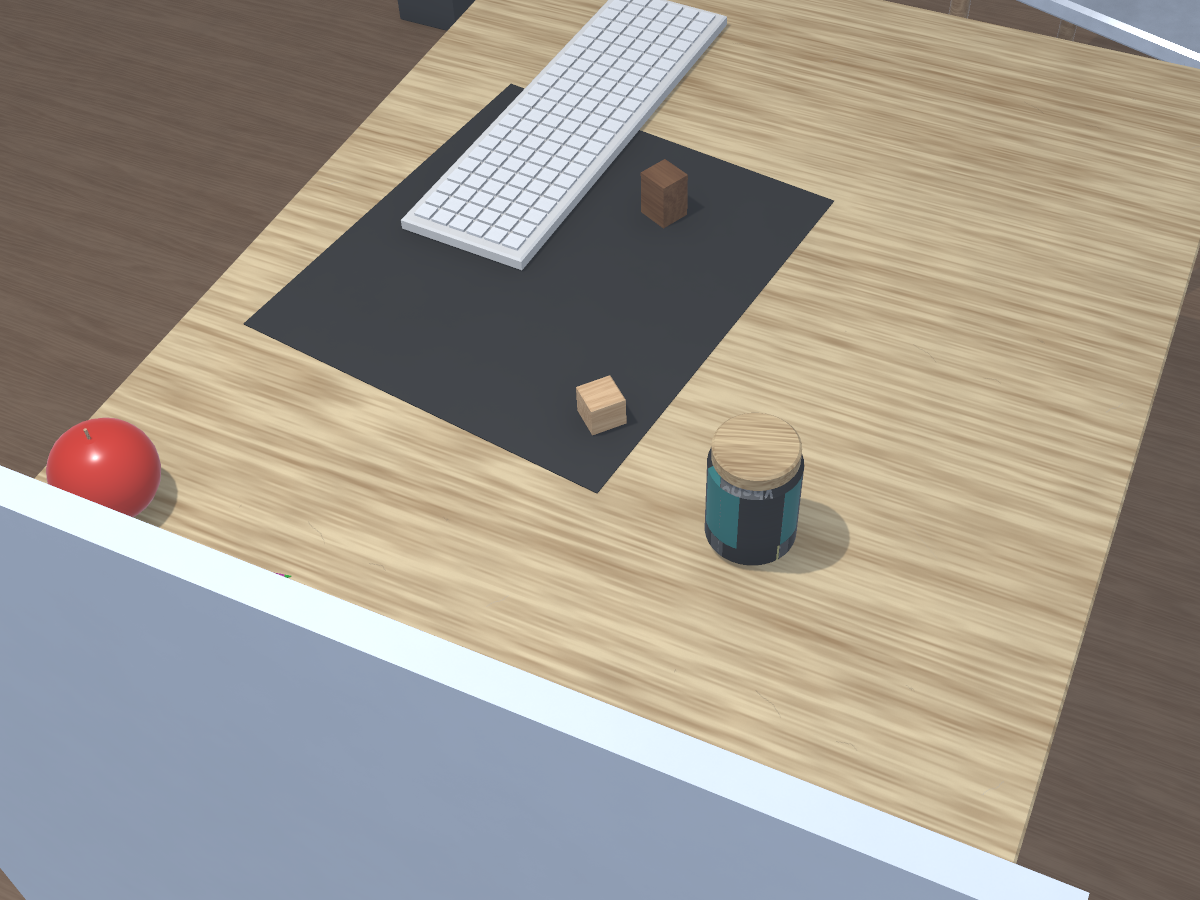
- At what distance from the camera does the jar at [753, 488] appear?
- Approximately 1.01 metres.
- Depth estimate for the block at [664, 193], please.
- 1.30 metres, roughly.
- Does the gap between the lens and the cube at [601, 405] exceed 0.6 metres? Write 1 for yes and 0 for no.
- 1
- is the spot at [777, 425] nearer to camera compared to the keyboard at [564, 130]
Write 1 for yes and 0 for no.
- 1
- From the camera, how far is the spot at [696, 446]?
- The camera is 1.16 metres from the spot at [696, 446].
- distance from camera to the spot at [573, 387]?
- Roughly 1.21 metres from the viewpoint.
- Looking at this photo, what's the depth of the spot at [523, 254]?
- The spot at [523, 254] sits about 1.29 metres away.
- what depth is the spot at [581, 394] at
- Estimated at 1.16 metres.
